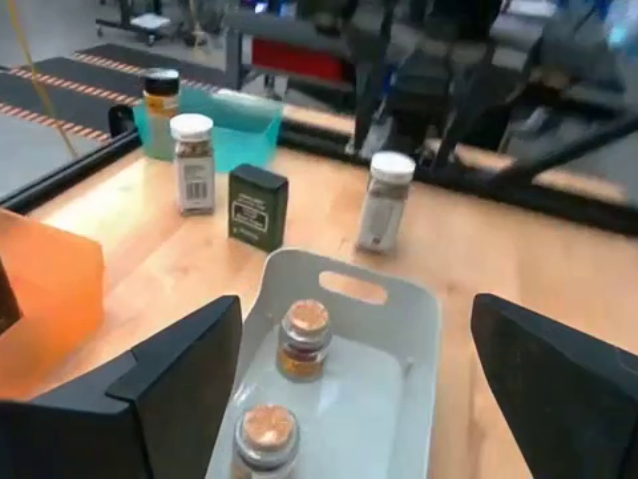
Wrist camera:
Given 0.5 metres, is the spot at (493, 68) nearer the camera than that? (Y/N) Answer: Y
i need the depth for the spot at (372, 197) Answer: It's 0.45 metres away.
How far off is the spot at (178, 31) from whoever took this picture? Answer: Somewhere near 4.04 metres.
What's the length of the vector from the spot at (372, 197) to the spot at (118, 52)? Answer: It's about 3.85 metres.
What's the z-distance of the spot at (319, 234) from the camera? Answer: Roughly 0.51 metres from the viewpoint.
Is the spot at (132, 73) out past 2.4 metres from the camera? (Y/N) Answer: Y
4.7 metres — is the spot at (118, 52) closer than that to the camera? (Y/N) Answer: Y
